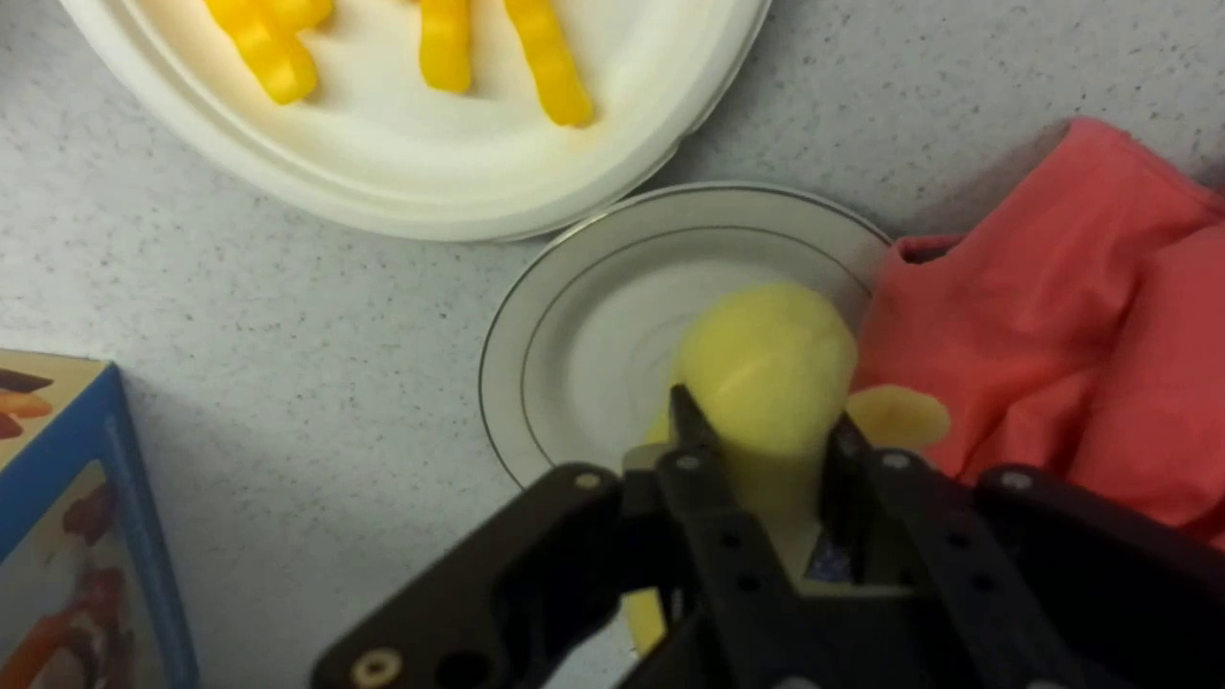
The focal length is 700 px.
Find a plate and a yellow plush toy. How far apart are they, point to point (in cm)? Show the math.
Plate: pixel (593, 364), depth ~ 24.3 cm
Yellow plush toy: pixel (770, 348), depth ~ 14.6 cm
Gap across the image ~ 4.0 cm
Depth gap = 24.3 - 14.6 = 9.7 cm
Total distance = sqrt(gap across the image**2 + depth gap**2) = sqrt(4.0**2 + 9.7**2) = 10.5 cm
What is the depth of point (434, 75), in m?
0.182
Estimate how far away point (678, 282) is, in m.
0.225
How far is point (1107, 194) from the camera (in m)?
0.193
